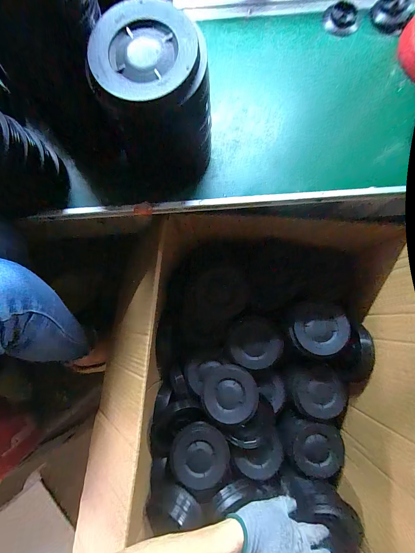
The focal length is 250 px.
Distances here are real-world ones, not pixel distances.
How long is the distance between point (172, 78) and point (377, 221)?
44.2 cm

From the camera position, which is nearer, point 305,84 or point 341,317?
point 305,84

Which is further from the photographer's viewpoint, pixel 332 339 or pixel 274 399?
pixel 274 399

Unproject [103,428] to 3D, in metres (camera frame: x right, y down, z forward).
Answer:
(-0.191, 0.278, 0.462)

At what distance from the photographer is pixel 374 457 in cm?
46.0

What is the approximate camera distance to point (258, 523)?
396mm

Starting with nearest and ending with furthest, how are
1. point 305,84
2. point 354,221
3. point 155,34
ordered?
1. point 155,34
2. point 305,84
3. point 354,221

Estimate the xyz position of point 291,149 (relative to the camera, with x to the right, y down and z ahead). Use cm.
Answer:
(13.5, -20.3, 40.7)

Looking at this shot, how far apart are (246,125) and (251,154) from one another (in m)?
0.048

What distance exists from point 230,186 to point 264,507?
20.80 inches

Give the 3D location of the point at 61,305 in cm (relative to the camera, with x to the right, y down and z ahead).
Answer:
(-22.4, 4.5, 38.9)

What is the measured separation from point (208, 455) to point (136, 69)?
25.30 inches

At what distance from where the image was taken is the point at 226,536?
355mm

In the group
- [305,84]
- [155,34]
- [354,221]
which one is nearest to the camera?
[155,34]

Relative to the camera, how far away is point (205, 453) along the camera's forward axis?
1.724 feet

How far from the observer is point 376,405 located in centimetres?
47.5

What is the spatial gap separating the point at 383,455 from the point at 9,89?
0.852 m

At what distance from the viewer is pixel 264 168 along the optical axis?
397 millimetres

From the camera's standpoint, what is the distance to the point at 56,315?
0.375 metres

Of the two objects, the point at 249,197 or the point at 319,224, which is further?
the point at 319,224

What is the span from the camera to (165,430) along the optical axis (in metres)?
0.542

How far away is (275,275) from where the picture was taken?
57.9 cm

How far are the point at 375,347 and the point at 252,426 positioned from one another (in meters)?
0.309
